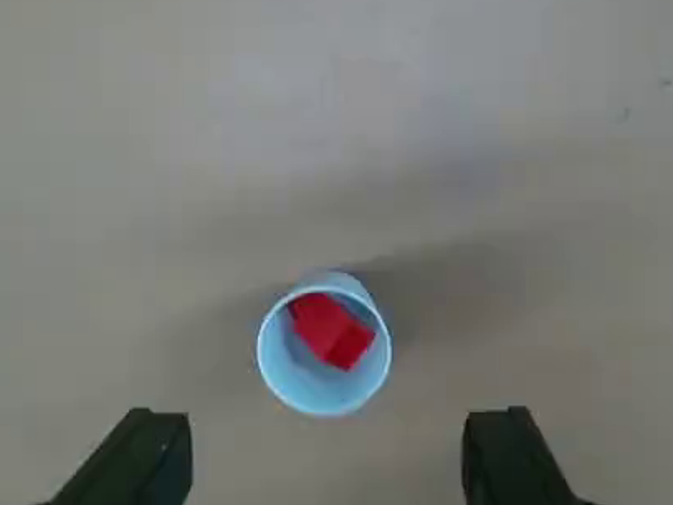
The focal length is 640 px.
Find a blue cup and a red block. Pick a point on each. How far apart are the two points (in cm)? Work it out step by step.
Blue cup: pixel (310, 386), depth: about 39.3 cm
Red block: pixel (336, 336), depth: about 38.9 cm
Offset in the image plane: about 3.5 cm
Depth offset = 39.3 - 38.9 = 0.4 cm
Straight-line distance = sqrt(offset in the image plane^2 + depth offset^2) = sqrt(3.5^2 + 0.4^2) = 3.5 cm
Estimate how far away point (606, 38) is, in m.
0.422
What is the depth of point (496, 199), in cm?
43.7
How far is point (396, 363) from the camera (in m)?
0.453
